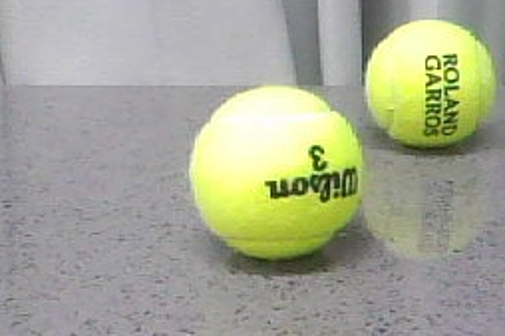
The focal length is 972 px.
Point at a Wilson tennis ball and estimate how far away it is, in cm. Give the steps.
Location: (277, 171)
Edge pixels: (189, 172), (364, 172)
Size in pixels = 364 - 189 = 175 px
True size ≈ 6.7 cm
Distance = focal length * true size / size in pixels = 972 * 6.7 / 175 = 37.2 cm
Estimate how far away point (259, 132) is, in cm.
36.1
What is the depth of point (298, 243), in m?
0.371
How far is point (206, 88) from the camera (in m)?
0.651
